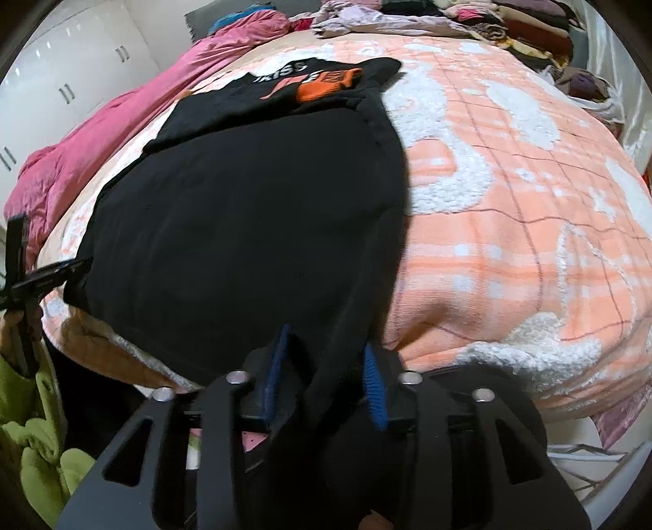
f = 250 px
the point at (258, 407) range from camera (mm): 66
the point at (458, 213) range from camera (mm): 128
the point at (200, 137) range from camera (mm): 250
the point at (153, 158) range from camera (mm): 267
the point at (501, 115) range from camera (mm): 169
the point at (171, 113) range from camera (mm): 335
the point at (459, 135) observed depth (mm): 161
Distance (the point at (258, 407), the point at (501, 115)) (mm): 298
